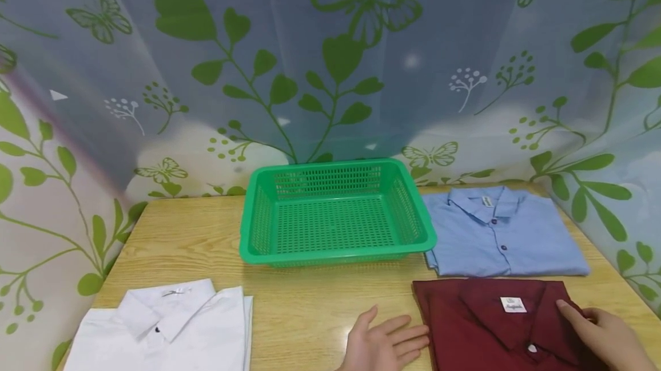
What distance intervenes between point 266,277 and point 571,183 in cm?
68.3

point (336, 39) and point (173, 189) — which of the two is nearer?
point (336, 39)

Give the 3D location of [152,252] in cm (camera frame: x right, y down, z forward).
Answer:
(-38.6, 16.3, 61.0)

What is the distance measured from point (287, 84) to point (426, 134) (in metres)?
0.304

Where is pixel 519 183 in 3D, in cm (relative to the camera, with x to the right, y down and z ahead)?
(47.8, -0.7, 75.4)

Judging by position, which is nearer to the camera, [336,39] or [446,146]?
[336,39]

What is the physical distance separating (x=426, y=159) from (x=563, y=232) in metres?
0.313

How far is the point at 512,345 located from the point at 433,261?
0.176 meters

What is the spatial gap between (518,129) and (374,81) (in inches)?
12.12

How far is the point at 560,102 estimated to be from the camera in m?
0.539

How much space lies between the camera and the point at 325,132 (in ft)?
1.934

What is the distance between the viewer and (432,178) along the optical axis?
71.8 cm

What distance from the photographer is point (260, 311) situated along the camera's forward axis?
51.8 centimetres

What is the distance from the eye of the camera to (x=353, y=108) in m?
0.544

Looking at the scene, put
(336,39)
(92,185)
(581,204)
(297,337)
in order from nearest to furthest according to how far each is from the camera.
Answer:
(336,39)
(297,337)
(92,185)
(581,204)

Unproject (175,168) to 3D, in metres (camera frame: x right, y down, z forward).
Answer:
(-0.354, -0.044, 0.641)

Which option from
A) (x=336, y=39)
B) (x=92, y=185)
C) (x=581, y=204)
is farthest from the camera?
(x=581, y=204)

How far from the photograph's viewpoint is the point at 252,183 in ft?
2.009

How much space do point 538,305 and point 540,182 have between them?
38.4 centimetres

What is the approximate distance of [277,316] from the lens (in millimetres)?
510

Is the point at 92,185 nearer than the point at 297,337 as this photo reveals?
No

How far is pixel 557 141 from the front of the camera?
0.593m

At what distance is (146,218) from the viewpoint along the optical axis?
0.698 metres
